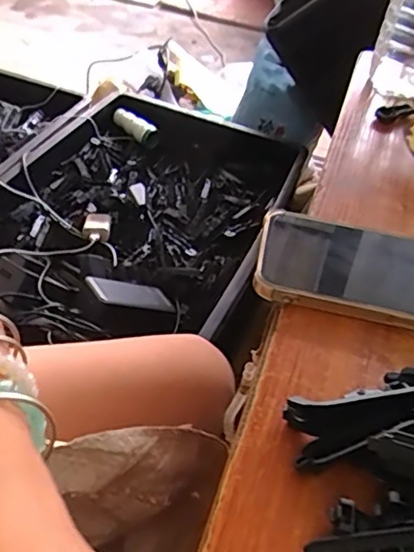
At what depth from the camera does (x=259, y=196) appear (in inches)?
39.95

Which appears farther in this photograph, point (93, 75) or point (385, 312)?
point (93, 75)

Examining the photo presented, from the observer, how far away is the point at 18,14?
2.193m

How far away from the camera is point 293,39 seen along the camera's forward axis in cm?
103.0

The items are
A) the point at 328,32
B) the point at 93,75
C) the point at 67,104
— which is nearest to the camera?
the point at 328,32

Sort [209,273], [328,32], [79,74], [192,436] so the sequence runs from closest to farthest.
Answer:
1. [192,436]
2. [209,273]
3. [328,32]
4. [79,74]

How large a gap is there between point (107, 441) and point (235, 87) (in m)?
1.310

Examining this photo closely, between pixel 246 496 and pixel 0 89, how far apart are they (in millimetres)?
1081

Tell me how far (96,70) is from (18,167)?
66.5cm

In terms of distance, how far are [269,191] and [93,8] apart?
1683 mm

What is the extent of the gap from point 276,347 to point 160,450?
3.40 inches

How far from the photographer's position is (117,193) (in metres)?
0.952

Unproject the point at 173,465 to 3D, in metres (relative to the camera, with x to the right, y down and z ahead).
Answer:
(-0.019, 0.105, 0.330)

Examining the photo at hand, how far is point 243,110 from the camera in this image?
47.87 inches

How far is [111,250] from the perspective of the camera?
0.861 meters

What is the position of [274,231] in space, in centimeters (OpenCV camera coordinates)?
(4.7, -3.1, 40.0)

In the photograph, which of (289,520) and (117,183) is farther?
(117,183)

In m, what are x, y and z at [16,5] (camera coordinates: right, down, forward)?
(-0.780, -1.106, 2.253)

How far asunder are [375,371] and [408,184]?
0.216m

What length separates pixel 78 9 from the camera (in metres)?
2.289

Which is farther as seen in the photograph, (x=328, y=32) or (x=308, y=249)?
(x=328, y=32)

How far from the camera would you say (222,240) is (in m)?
0.912

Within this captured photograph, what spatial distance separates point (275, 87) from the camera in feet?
3.667
